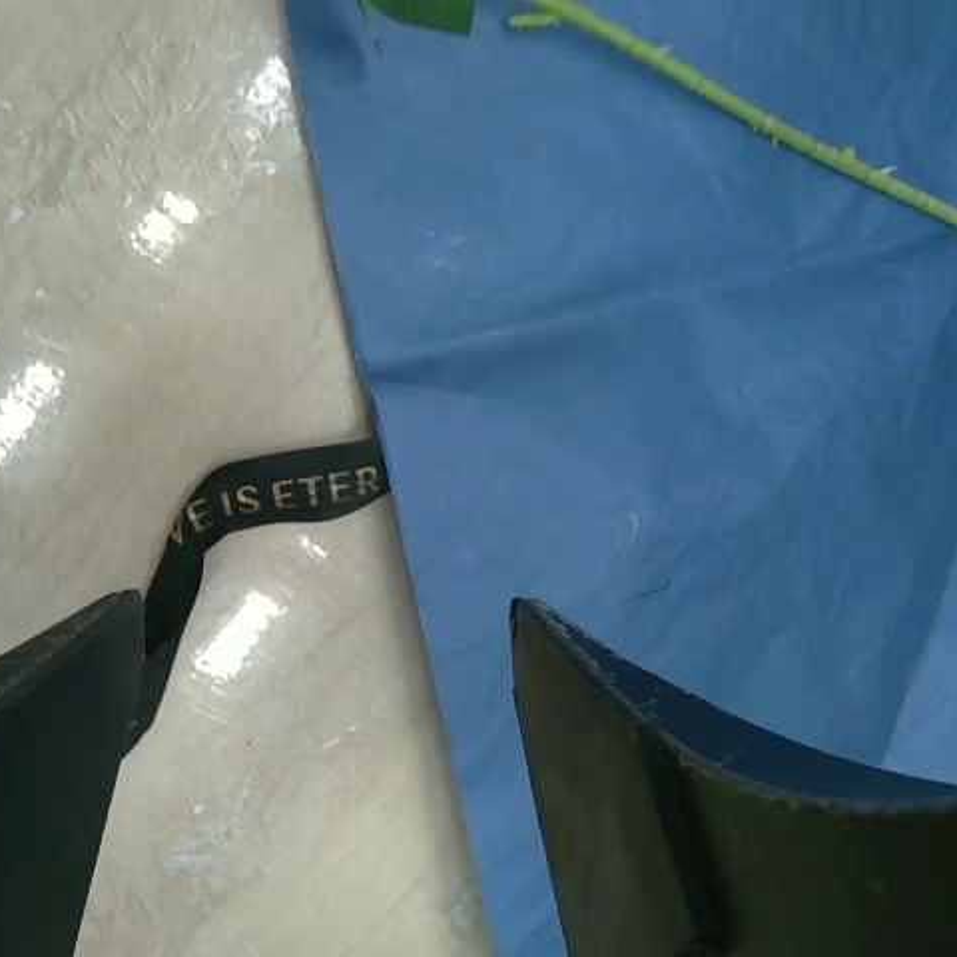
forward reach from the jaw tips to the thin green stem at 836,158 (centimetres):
17.3
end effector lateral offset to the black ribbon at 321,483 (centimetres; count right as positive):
-0.5
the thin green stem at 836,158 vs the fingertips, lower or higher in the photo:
higher
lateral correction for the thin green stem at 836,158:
right
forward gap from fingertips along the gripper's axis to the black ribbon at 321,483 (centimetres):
7.8
